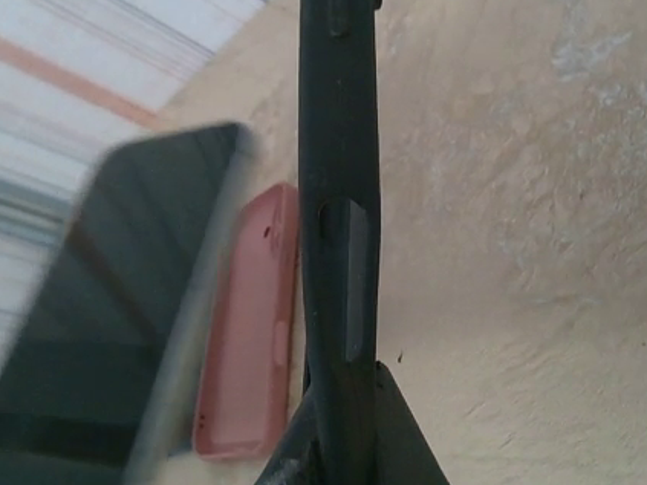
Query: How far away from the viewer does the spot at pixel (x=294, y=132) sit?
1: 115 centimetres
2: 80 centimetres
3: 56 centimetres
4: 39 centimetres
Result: 4
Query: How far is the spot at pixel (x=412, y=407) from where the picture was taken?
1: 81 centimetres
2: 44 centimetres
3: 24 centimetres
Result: 3
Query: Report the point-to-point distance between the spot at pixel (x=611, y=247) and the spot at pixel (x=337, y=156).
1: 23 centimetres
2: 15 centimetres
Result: 2
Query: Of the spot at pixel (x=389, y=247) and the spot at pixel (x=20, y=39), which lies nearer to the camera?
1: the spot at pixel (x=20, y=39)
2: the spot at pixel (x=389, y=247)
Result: 2
